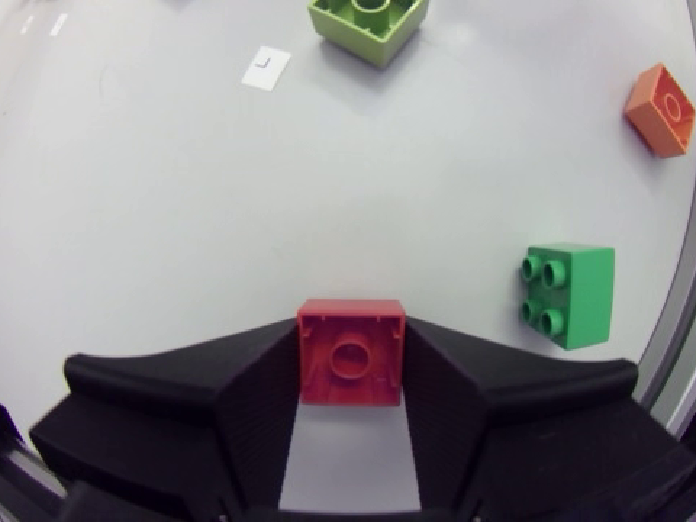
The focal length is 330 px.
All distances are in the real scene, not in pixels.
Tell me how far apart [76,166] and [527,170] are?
8.36 inches

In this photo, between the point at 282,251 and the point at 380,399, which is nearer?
the point at 380,399

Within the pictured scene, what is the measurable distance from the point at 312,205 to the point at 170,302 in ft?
0.243

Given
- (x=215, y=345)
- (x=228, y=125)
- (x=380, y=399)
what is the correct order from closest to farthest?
(x=215, y=345)
(x=380, y=399)
(x=228, y=125)

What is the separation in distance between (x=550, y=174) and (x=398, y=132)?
0.063 m

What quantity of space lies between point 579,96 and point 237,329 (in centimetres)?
17.4

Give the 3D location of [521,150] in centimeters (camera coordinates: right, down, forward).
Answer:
(6.6, -4.1, 10.8)

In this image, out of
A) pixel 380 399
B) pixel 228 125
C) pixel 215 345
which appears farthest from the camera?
pixel 228 125

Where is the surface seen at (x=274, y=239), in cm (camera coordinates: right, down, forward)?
(-2.7, -0.8, 11.8)

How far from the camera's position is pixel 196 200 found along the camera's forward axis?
11.9 centimetres

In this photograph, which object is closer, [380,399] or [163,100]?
[380,399]

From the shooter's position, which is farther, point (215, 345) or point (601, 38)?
point (601, 38)

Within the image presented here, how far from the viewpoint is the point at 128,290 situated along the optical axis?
12.6cm

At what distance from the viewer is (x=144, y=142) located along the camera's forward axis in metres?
0.119

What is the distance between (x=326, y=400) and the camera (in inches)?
3.79

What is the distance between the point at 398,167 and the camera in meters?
0.112

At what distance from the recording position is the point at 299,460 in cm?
12.8

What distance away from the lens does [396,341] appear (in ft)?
0.305

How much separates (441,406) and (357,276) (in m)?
0.064

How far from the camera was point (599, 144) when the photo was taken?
4.09 inches

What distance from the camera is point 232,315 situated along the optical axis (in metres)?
0.123

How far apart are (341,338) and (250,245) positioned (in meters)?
0.052

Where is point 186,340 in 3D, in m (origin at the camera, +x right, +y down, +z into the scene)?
(-0.069, 0.035, 0.126)
